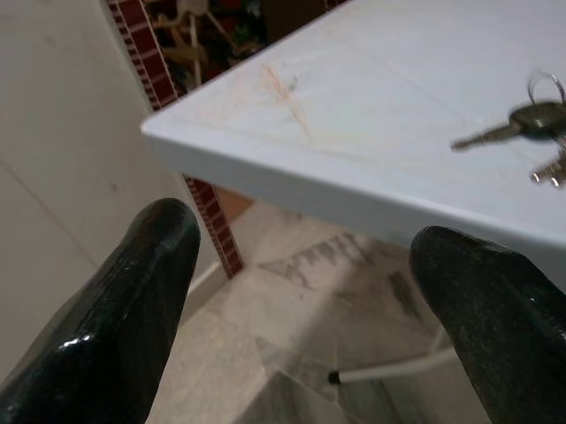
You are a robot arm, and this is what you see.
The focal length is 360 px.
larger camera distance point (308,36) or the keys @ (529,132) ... point (308,36)
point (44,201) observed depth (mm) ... 690
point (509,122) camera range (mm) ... 246
